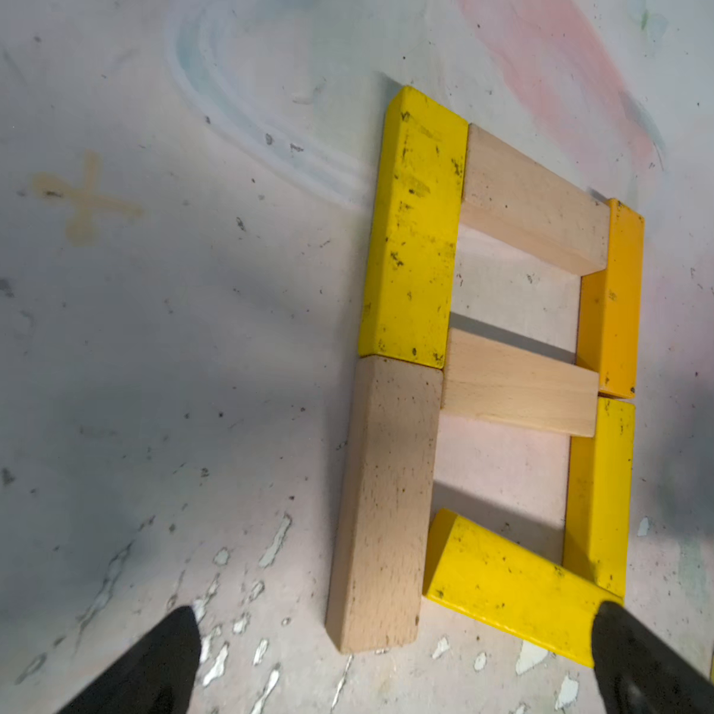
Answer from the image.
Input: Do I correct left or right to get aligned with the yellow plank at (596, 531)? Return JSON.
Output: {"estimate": "right"}
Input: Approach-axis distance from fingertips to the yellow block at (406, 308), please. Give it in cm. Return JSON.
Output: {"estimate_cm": 7.3}
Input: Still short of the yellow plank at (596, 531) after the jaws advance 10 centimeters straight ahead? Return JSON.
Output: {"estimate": false}
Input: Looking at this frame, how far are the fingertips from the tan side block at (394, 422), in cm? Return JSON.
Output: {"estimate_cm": 5.4}
